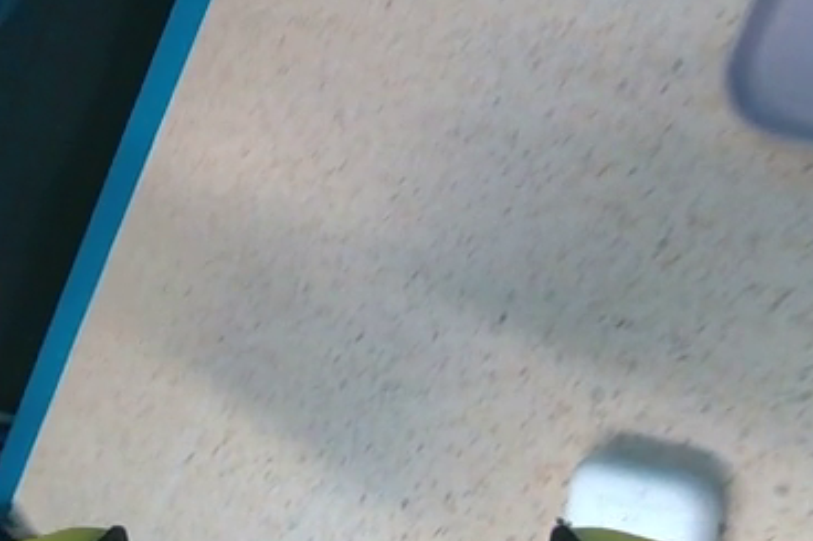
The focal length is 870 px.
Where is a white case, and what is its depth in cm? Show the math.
Pixel: (646, 491)
Edge pixels: (572, 474), (726, 506)
Apparent size = √((726 − 572)² + (506 − 474)²) = 157 px
Physical size ≈ 5.8 cm
Depth = focal length × physical size / apparent size = 870 × 5.8 / 157 = 32.1 cm
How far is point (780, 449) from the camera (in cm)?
31.7
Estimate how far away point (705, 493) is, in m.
0.32
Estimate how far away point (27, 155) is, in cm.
73.7
